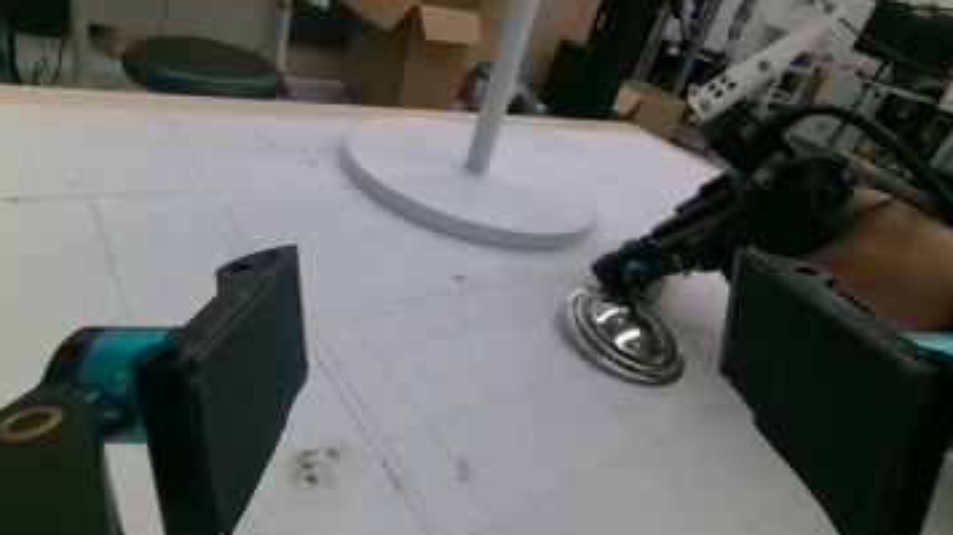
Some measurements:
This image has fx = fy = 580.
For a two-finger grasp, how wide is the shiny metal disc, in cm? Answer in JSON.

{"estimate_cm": 6.9}

